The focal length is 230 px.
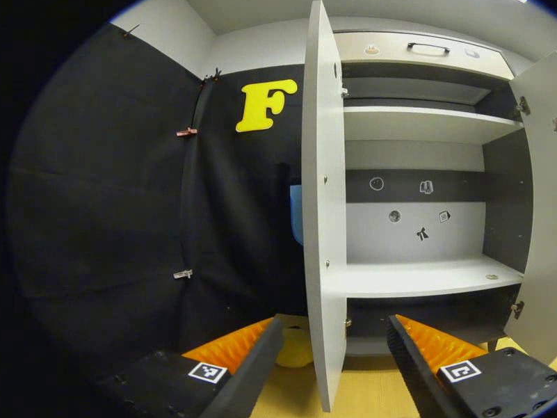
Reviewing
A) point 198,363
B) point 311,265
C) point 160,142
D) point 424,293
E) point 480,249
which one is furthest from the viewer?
point 160,142

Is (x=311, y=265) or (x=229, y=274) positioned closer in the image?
(x=311, y=265)

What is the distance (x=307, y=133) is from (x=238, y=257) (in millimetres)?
639

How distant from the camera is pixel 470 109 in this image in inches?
18.55

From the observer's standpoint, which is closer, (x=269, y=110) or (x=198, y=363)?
(x=198, y=363)

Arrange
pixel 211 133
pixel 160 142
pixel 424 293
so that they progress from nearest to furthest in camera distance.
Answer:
pixel 424 293, pixel 160 142, pixel 211 133

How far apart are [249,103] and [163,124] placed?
1.120 feet

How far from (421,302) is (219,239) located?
73.3 cm

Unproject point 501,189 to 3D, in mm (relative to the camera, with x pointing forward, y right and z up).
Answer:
(386, 610, 74)

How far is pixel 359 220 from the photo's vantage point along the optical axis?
2.035 ft

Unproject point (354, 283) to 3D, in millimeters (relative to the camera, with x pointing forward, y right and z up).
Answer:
(433, 157, -184)

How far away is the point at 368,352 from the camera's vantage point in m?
0.38

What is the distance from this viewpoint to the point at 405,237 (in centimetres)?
57.5

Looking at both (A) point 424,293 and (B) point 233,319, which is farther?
(B) point 233,319

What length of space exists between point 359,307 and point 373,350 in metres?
0.23

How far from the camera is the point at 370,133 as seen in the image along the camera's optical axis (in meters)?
0.56

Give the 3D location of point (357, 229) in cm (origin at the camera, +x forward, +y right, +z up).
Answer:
(62.1, 23.2, -7.0)

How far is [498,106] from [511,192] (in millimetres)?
298

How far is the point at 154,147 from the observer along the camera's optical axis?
666 mm

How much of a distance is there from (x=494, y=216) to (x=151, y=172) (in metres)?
1.11

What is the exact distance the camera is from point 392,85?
499mm

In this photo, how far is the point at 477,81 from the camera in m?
0.33

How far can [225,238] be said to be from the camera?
773 millimetres
